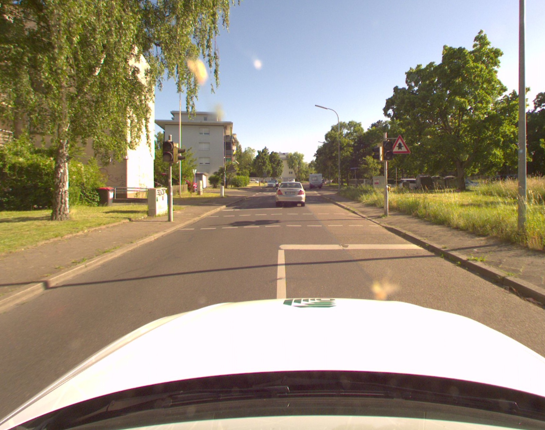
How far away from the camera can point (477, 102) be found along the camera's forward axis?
26.1 meters

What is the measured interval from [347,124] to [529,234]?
51.8 m

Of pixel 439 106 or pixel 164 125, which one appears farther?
pixel 164 125

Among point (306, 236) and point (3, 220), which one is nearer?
point (306, 236)

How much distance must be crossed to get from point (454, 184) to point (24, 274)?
36138 millimetres

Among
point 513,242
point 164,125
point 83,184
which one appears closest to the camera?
point 513,242

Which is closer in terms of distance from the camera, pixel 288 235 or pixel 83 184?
pixel 288 235

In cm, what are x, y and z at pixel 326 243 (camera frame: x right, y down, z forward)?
(137, 68, 777)

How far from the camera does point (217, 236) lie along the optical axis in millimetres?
9178

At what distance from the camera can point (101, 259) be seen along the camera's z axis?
22.6 ft

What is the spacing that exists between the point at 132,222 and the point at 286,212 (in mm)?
6440

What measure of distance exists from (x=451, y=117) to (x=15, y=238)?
35.2 m

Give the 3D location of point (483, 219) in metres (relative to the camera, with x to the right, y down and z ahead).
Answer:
(5.72, 0.14, 8.05)

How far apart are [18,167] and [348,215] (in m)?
15.0

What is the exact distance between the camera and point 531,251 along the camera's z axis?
5.81m

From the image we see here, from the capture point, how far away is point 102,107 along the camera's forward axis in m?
10.4

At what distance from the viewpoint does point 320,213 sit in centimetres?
1445

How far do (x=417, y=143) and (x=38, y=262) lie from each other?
98.7 feet

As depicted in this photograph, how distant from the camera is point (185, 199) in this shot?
2539 centimetres

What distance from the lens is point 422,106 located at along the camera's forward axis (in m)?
24.0

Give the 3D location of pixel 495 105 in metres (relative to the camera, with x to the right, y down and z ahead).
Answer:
(21.01, -10.07, 26.79)

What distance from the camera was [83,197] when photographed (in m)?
18.0

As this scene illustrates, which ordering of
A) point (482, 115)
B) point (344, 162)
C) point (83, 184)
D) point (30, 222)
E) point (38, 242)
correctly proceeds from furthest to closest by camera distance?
1. point (344, 162)
2. point (482, 115)
3. point (83, 184)
4. point (30, 222)
5. point (38, 242)
